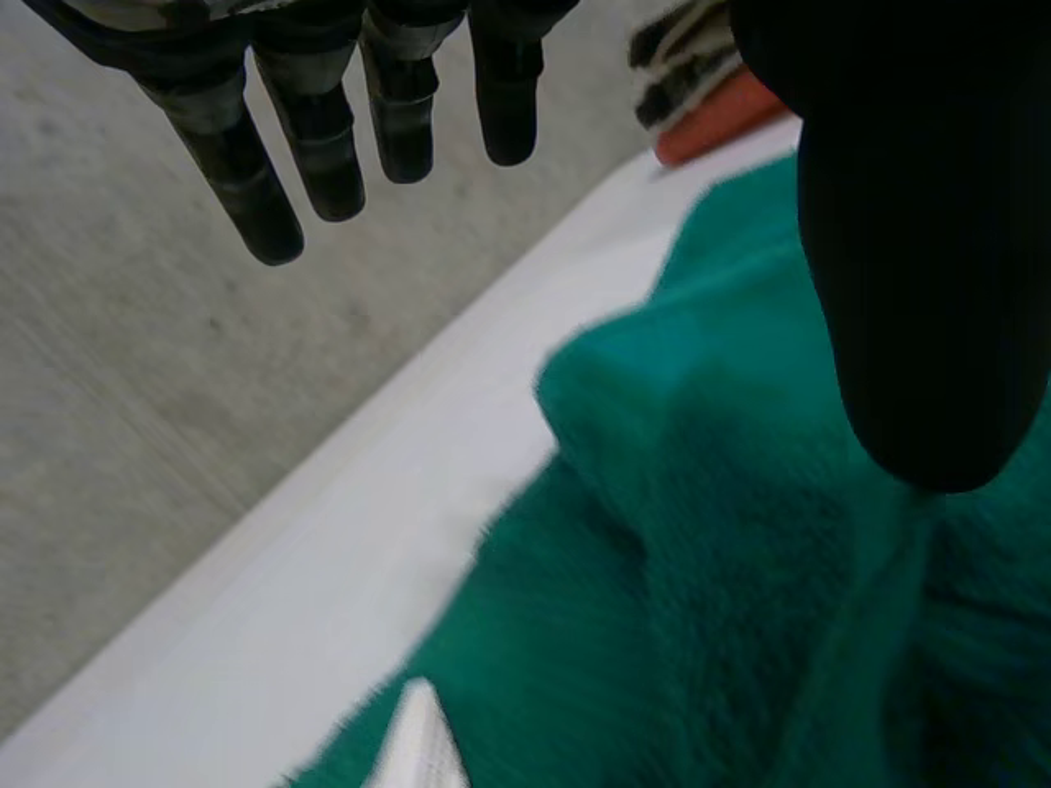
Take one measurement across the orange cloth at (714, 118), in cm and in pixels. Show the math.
Physical size ≈ 4.1 cm
Edges: (705, 99), (726, 142)
Apparent size = √((726 - 705)² + (142 - 99)²) = 48 px
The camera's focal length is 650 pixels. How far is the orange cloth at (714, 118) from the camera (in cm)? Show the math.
Distance from the camera = focal length × physical size / apparent size = 650 × 4.1 / 48 = 55.5 cm
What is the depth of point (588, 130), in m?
0.864
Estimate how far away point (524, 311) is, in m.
0.533
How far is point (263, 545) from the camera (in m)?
0.466
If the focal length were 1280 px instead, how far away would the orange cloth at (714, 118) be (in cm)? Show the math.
Distance from the camera = focal length × physical size / apparent size = 1280 × 4.1 / 48 = 109.3 cm
